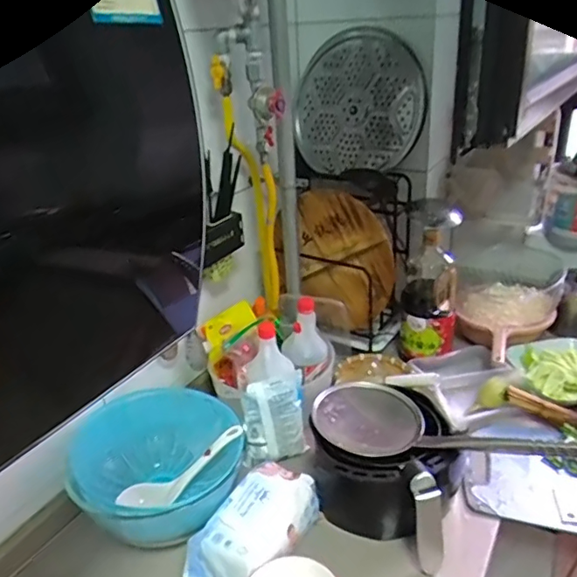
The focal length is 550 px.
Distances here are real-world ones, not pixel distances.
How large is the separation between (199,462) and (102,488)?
173mm

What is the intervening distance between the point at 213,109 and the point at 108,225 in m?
0.68

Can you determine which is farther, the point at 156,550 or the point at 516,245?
the point at 516,245

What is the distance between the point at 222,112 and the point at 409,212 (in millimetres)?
436

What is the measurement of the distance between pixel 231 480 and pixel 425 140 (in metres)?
0.74

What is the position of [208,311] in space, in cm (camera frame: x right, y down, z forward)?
(-16.3, 4.7, 111.0)

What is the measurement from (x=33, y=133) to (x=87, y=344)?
57.8 cm

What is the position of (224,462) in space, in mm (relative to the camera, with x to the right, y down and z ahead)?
(-96, 260, 819)

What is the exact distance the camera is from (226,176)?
3.120 feet

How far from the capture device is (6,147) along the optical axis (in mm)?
1417

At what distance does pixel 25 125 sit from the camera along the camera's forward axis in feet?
4.65

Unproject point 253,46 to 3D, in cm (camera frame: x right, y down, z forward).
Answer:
(-5.7, -39.1, 88.4)

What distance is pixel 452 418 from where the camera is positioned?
38.79 inches

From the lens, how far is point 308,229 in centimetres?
115.2

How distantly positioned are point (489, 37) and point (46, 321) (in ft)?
4.24

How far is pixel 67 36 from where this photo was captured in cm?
135.4

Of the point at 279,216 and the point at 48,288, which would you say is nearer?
the point at 279,216

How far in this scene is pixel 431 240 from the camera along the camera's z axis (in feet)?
3.51

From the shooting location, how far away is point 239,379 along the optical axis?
101.9cm

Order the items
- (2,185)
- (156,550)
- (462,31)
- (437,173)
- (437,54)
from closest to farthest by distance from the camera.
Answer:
(462,31) < (156,550) < (437,54) < (437,173) < (2,185)

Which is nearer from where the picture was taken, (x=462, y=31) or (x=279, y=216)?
(x=462, y=31)

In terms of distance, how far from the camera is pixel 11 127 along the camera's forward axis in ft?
4.62

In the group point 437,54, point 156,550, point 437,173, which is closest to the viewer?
point 156,550
